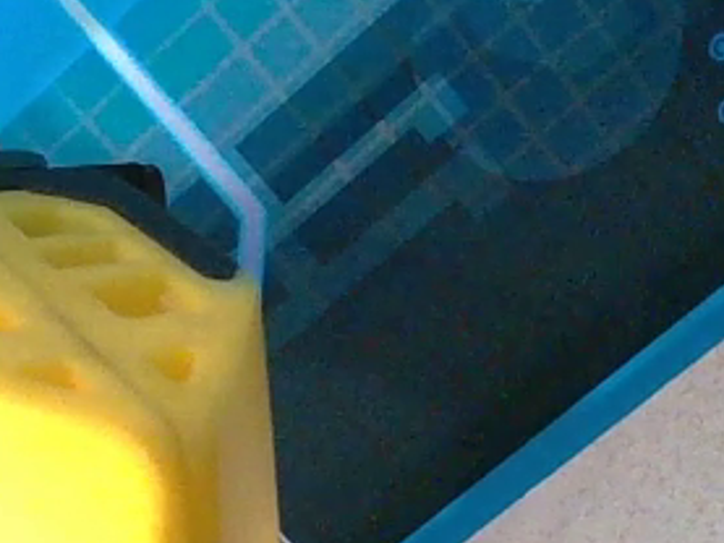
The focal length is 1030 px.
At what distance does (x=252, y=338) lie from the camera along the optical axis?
0.099 m

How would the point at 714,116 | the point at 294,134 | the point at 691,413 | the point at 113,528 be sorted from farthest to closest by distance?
the point at 714,116 → the point at 294,134 → the point at 691,413 → the point at 113,528

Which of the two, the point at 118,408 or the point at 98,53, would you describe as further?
the point at 98,53

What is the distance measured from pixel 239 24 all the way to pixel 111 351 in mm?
630

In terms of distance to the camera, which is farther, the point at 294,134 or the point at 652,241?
the point at 652,241

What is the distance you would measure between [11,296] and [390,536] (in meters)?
0.702

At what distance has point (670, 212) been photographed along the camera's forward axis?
2.518 feet

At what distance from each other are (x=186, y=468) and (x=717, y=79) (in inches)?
29.07

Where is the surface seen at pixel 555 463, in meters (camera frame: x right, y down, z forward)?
(0.131, 0.133, 0.719)

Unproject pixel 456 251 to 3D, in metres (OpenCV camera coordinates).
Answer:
(0.063, -0.012, 0.742)

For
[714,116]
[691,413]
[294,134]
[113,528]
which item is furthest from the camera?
[714,116]

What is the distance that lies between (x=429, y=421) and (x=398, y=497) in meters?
0.062

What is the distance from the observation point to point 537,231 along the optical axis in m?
0.751

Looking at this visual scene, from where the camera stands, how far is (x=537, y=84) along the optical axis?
73.5 cm

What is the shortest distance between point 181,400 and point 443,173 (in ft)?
2.158

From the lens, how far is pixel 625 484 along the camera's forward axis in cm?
63.7

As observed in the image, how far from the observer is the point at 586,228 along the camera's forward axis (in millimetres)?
757

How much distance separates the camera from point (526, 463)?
2.452 ft

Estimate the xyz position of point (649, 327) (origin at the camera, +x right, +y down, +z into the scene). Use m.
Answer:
(0.204, 0.043, 0.779)

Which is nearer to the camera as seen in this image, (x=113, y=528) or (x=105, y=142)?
(x=113, y=528)

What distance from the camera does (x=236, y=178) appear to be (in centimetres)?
70.6

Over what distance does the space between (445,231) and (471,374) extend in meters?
0.106

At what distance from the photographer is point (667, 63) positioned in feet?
2.460
